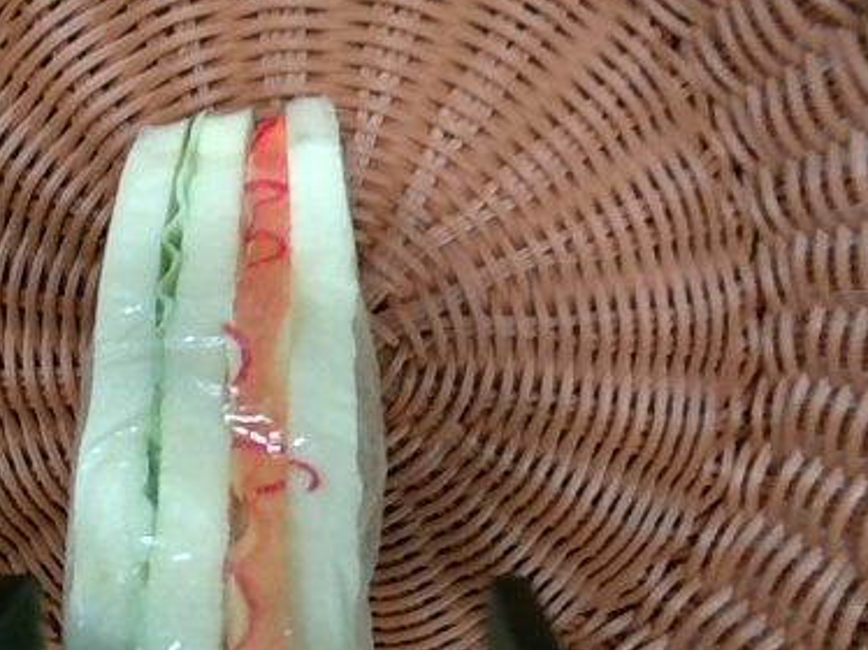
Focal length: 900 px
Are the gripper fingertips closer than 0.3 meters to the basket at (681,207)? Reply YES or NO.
YES

